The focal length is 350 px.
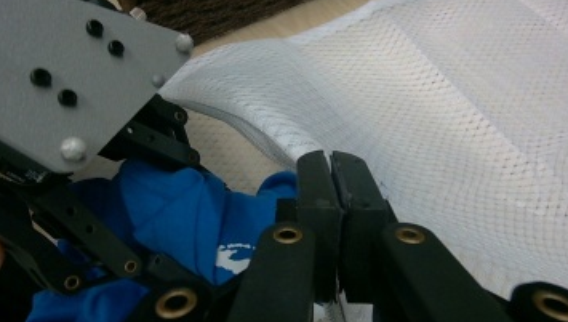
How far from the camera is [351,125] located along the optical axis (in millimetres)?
255

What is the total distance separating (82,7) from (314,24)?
246 millimetres

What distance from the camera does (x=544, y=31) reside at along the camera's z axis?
0.30m

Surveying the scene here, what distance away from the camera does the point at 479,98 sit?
26.7 centimetres

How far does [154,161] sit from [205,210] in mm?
39

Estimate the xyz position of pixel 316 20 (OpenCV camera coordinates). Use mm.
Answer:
(29, -128, 314)

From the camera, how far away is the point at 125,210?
160 mm

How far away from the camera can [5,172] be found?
0.12 metres

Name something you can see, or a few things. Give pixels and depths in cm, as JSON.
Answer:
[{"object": "garment", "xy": [175, 213], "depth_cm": 15.8}]

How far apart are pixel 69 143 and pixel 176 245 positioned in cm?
7.9

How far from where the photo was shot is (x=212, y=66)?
0.905 ft

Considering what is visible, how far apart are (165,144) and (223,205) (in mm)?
41

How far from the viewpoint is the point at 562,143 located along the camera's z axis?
247 mm

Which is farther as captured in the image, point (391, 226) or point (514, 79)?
point (514, 79)

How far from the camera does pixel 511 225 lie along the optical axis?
0.22 m

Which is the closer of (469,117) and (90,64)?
(90,64)

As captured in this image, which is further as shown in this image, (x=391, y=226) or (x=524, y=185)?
(x=524, y=185)

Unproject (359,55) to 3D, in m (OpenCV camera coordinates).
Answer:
(0.063, -0.089, 0.290)
